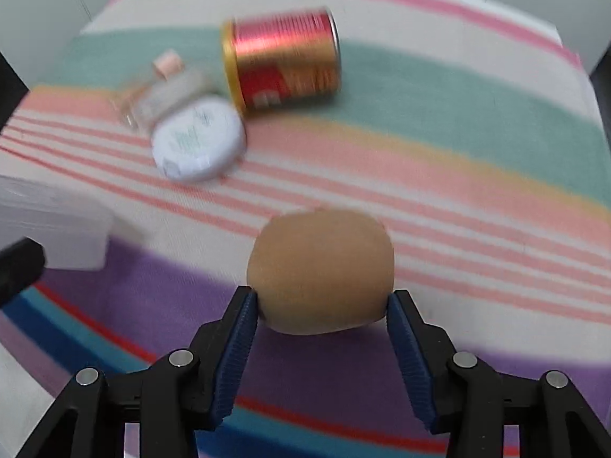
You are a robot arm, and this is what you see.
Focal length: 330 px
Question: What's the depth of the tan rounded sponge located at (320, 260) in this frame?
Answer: 0.12 m.

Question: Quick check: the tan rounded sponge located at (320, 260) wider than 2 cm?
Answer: Yep.

